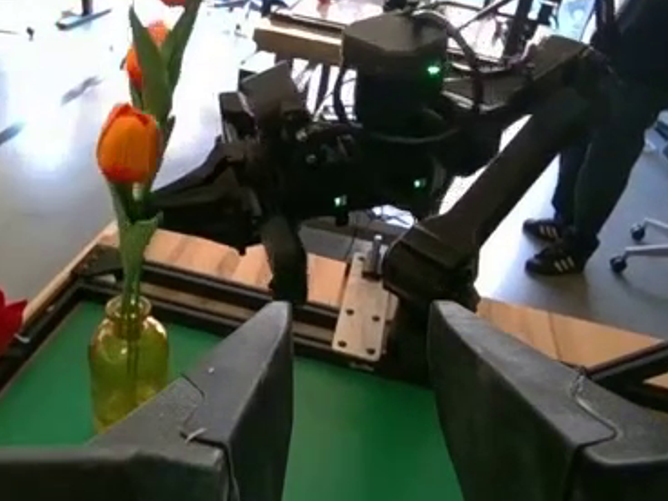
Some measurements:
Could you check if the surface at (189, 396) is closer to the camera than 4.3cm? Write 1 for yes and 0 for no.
0
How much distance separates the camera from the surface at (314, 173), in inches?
15.0in
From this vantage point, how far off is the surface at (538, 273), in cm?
246.7cm
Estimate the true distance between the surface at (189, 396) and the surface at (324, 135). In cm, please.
31.9cm
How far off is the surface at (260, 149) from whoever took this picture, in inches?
15.2in
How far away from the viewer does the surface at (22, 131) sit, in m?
2.669m
